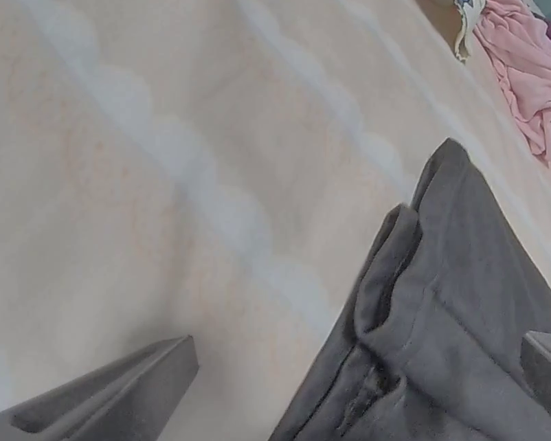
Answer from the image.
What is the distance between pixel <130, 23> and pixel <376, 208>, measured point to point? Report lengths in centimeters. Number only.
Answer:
12.0
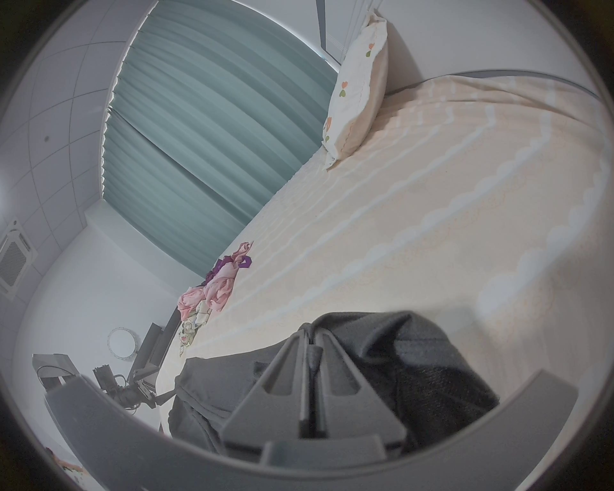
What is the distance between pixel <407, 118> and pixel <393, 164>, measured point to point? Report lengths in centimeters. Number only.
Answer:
18.2
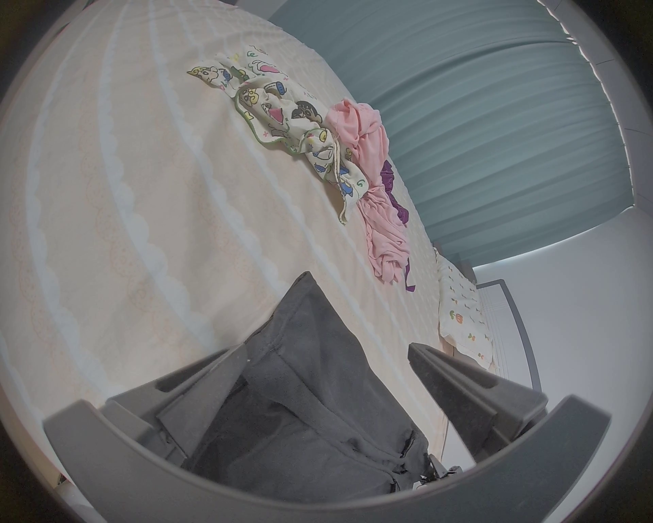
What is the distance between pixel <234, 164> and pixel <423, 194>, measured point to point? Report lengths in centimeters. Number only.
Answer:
148.2
